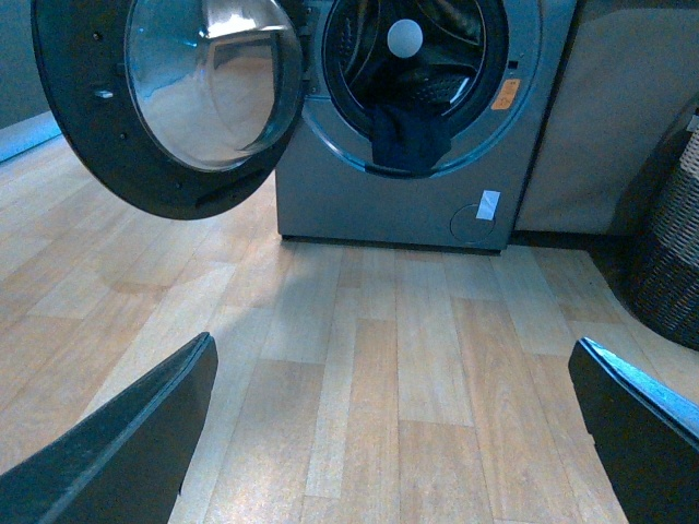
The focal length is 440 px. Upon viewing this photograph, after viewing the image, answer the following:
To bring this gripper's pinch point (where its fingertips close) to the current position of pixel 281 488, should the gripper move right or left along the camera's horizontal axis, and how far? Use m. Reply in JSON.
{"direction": "left", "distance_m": 0.109}

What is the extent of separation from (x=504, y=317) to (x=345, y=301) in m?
0.36

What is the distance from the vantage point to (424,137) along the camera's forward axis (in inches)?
39.79

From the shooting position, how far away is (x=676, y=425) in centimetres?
7.3

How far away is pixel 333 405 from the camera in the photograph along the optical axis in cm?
76.7

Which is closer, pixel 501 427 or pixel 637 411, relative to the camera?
pixel 637 411

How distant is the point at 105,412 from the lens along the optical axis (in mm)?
74

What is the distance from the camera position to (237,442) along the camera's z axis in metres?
0.69

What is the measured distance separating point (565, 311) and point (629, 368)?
1043mm

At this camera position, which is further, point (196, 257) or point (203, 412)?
point (196, 257)

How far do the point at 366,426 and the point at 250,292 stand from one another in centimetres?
43.7

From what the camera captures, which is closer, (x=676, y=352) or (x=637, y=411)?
(x=637, y=411)

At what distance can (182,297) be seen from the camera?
987 mm

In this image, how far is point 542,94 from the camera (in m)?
0.95

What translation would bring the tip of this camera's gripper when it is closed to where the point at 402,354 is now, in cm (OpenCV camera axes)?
(9.8, 15.5, 78.0)

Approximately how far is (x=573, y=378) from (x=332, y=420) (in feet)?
2.25

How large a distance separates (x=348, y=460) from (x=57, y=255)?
908 millimetres

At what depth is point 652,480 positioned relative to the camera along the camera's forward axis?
0.257ft

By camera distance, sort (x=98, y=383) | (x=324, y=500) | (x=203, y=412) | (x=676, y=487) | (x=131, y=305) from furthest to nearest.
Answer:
(x=131, y=305)
(x=98, y=383)
(x=324, y=500)
(x=203, y=412)
(x=676, y=487)

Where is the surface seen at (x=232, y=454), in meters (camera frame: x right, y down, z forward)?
(-0.182, 0.290, 0.674)

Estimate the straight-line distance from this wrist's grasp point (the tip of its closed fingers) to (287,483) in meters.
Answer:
0.62

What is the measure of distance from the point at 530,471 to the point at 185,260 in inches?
35.00

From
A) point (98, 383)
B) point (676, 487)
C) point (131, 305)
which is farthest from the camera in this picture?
point (131, 305)

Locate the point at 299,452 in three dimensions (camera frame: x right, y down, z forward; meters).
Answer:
(-0.078, 0.291, 0.686)

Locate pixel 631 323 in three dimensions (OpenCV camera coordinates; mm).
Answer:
(658, 129, 1005)

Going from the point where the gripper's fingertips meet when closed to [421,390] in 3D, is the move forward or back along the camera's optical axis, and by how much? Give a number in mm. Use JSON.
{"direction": "forward", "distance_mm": 708}

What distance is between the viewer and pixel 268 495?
622mm
